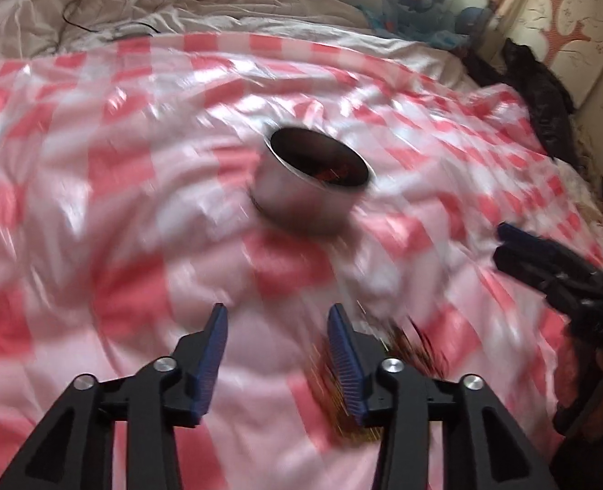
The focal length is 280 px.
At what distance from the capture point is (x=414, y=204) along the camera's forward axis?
0.913 ft

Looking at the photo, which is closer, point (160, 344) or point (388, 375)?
point (388, 375)

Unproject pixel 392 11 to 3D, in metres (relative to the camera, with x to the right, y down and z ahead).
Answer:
(0.342, -0.805, 0.694)

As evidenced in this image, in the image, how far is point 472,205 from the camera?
1.051 ft

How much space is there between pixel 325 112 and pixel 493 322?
0.322m

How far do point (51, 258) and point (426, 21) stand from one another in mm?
1469

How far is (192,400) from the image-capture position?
6.5 cm

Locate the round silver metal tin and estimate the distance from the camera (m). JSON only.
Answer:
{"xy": [306, 189], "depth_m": 0.196}

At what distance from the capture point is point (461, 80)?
73.2 centimetres

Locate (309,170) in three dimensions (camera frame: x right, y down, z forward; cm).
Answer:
(0.8, -7.1, 26.3)

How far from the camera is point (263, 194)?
21.6 cm

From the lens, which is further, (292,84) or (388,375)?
(292,84)

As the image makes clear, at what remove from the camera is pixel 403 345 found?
0.633ft

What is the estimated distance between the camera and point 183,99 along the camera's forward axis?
0.237m

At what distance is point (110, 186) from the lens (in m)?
0.168

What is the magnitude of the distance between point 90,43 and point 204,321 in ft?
1.790

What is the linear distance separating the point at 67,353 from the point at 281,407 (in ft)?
0.445

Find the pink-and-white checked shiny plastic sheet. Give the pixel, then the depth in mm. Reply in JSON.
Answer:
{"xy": [49, 171], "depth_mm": 144}

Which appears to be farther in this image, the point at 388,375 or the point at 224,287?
the point at 224,287
